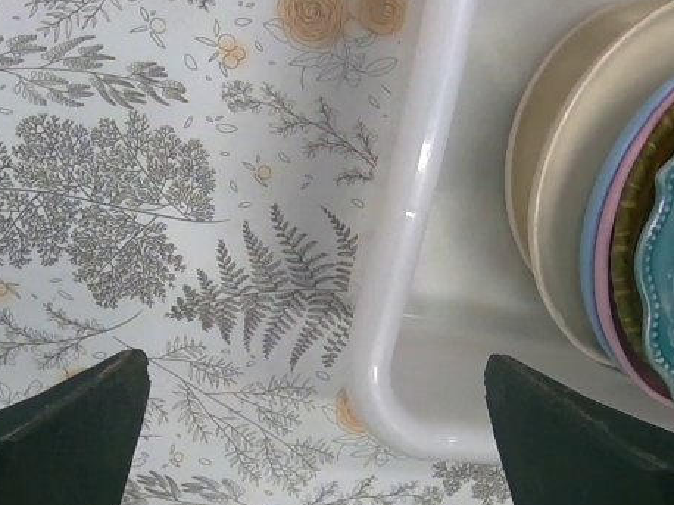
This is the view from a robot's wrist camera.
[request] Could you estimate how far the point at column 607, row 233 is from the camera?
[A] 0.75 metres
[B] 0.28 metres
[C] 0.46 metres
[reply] B
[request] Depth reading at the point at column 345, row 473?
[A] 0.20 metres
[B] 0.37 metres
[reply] B
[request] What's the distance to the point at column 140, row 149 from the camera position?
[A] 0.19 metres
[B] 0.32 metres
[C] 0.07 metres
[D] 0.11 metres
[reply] B
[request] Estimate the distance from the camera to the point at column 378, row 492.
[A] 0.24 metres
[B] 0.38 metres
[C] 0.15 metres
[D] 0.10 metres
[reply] B
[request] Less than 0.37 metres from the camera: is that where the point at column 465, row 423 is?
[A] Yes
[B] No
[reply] A
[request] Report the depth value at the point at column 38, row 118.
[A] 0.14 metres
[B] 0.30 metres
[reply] B
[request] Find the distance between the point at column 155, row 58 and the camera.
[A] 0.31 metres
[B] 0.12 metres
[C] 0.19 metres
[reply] A
